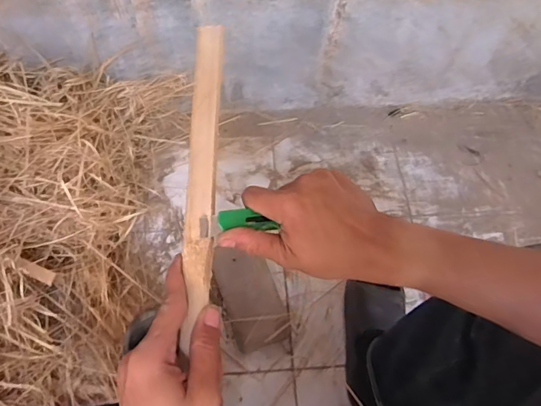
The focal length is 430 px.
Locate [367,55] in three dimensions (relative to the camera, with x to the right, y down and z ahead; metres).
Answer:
(0.210, -0.319, 0.916)

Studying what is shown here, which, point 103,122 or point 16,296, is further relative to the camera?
point 103,122

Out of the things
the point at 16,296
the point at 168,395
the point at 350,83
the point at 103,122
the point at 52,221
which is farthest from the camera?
the point at 350,83

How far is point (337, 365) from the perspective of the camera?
0.860 metres

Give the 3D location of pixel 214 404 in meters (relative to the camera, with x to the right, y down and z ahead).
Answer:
(-0.039, 0.140, 0.312)

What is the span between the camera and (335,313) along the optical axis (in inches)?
35.01

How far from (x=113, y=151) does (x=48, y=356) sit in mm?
397

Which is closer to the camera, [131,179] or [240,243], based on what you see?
[240,243]

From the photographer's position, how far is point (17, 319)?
0.697m

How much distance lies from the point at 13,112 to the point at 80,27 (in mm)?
201

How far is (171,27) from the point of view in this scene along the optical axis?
81.1 cm

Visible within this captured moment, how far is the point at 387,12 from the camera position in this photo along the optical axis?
2.673 feet

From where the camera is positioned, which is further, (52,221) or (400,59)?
(400,59)

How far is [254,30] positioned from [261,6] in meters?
0.055

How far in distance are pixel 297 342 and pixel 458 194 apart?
19.39 inches

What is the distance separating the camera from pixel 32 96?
784mm

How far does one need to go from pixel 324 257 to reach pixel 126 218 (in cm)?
60.4

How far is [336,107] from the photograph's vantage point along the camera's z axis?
3.597ft

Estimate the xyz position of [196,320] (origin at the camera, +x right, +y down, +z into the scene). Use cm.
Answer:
(-5.9, 9.2, 34.8)

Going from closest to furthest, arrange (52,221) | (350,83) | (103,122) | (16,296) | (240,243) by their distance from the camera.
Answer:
(240,243)
(16,296)
(52,221)
(103,122)
(350,83)

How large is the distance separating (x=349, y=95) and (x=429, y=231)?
727 mm

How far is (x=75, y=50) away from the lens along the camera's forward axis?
2.686 feet

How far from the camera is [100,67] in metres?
0.870
